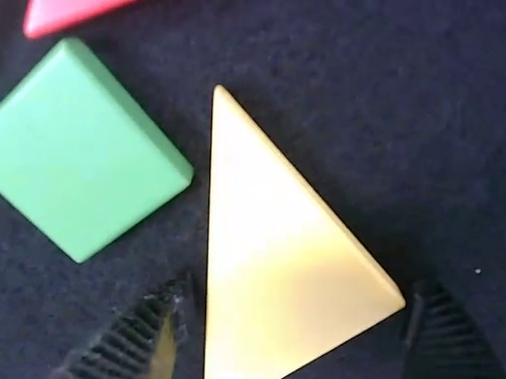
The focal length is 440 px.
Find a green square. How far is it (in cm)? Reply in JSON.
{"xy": [70, 151], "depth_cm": 9.1}
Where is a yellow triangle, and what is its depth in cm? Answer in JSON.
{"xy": [283, 281], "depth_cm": 11.0}
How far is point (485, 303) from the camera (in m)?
0.114
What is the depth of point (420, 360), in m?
0.090
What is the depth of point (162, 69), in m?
0.091
